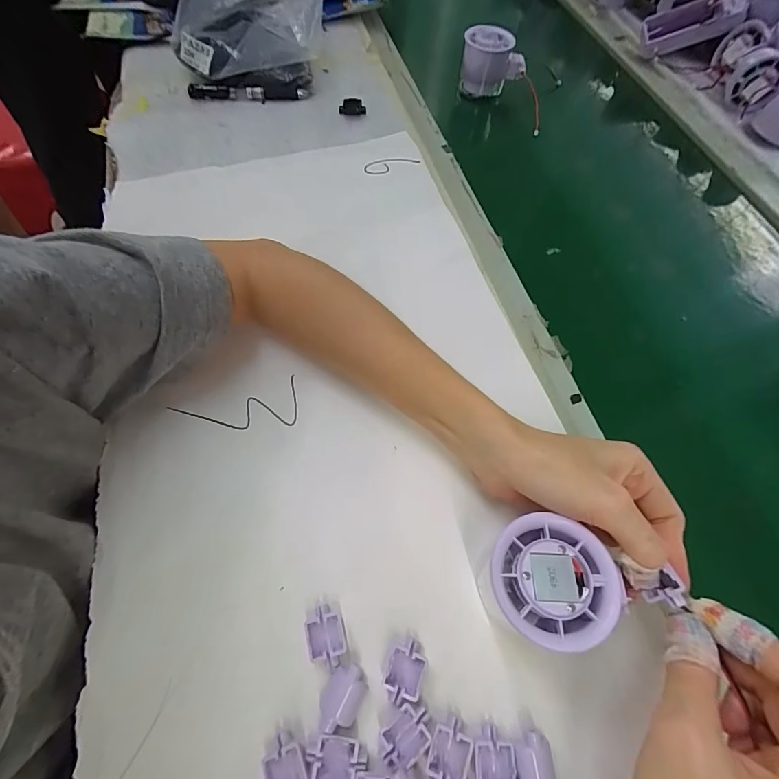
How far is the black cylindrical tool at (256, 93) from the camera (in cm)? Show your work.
Opposite edges: (187, 93), (311, 93)
Real size across the view ≈ 14.2 cm
Size in pixels = 311 − 187 = 124 px
Focal length ≈ 380 px
Distance = focal length × real size / size in pixels = 380 × 14.2 / 124 = 43.5 cm
